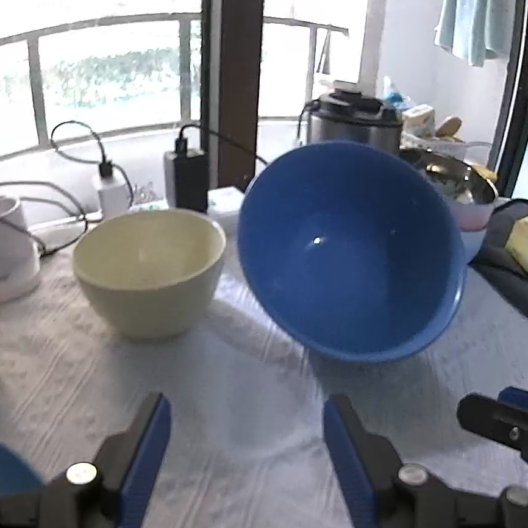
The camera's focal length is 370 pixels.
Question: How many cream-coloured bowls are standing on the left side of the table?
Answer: There is one cream-coloured bowl on the left side.

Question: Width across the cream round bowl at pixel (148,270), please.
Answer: 10 cm

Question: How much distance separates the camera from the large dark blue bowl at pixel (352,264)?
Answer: 30 cm

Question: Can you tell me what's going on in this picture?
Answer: A table by a window is covered with a pale patterned cloth and holds bowls, power adapters with cables and kitchen items, with gripper fingers reaching in from the bottom.

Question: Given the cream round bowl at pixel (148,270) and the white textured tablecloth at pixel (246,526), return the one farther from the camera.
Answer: the cream round bowl

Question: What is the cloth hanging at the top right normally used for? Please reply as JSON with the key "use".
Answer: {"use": "drying or wiping things"}

